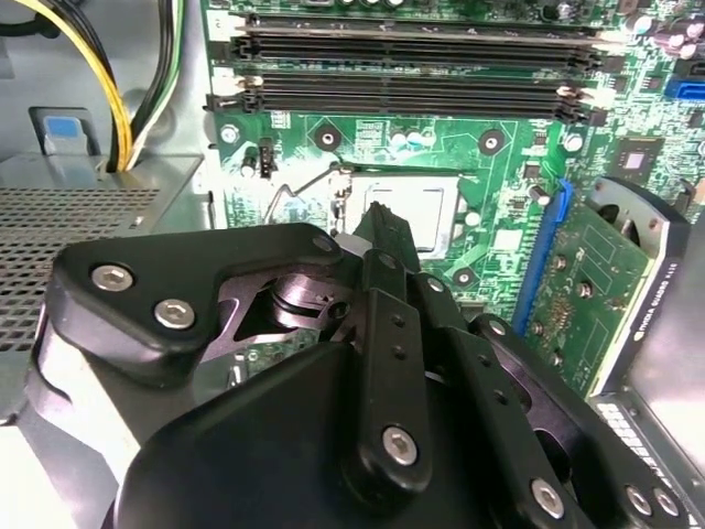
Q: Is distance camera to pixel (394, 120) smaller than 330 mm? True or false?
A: true
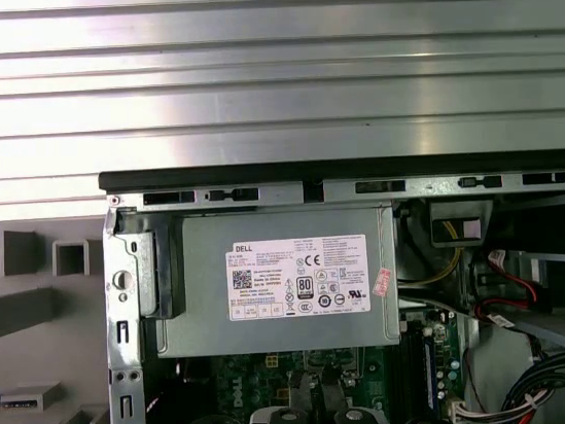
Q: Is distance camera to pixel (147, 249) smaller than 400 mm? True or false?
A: true
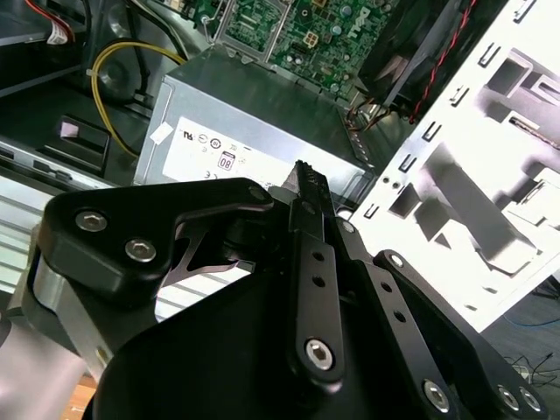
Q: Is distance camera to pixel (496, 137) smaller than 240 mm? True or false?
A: false
